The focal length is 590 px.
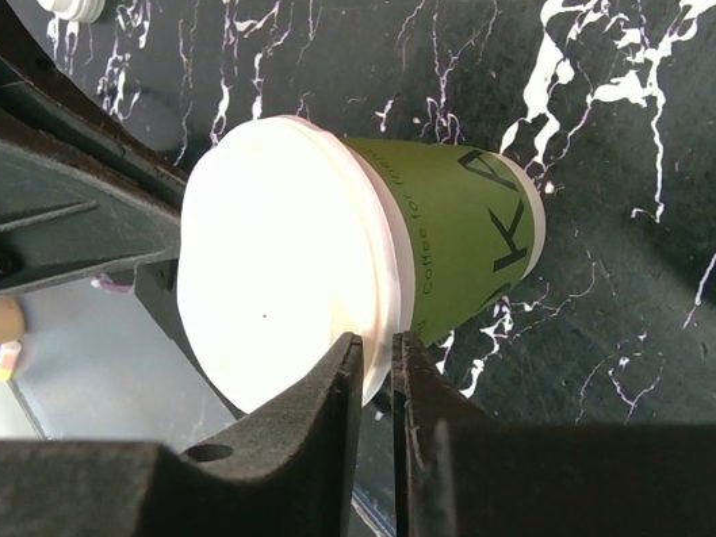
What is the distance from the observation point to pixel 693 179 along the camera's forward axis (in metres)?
0.19

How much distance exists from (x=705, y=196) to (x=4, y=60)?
0.776ft

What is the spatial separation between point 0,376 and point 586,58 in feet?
3.12

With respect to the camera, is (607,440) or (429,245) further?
(429,245)

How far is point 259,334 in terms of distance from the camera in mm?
167

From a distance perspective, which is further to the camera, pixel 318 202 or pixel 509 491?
pixel 318 202

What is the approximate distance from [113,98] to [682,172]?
1.412 ft

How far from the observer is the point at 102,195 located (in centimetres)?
19.5

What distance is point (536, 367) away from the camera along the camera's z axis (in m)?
0.25

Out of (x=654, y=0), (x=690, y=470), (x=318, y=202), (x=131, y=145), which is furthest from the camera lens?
(x=131, y=145)

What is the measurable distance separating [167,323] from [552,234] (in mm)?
358

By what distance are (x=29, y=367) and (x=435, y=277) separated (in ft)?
2.72

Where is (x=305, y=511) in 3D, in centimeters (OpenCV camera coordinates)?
(-0.6, 2.9, 7.0)

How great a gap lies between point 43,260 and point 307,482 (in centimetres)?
17.7

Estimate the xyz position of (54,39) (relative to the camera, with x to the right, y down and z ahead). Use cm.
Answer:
(-26.5, -20.1, 53.7)

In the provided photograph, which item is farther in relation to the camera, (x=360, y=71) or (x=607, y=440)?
(x=360, y=71)

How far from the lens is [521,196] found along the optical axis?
21.5 cm

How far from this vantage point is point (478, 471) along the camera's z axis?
34 millimetres

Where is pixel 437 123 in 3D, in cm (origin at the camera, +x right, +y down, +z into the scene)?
(3.6, -6.4, 25.8)

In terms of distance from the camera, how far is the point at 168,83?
1.360ft

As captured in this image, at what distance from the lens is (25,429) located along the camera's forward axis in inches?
36.48

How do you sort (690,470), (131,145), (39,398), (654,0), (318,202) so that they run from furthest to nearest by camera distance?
(39,398) → (131,145) → (654,0) → (318,202) → (690,470)

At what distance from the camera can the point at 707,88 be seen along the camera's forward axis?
0.18m
